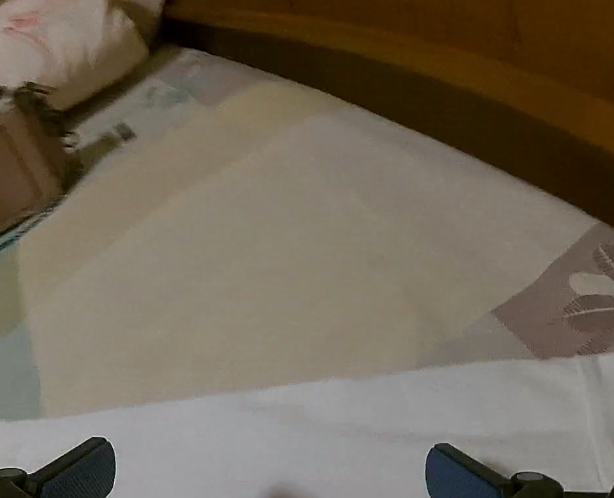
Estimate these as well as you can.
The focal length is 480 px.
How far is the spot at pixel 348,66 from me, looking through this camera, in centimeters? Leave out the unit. 37.1
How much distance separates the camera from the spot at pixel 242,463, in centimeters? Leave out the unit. 19.3
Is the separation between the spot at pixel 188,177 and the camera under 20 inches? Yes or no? yes
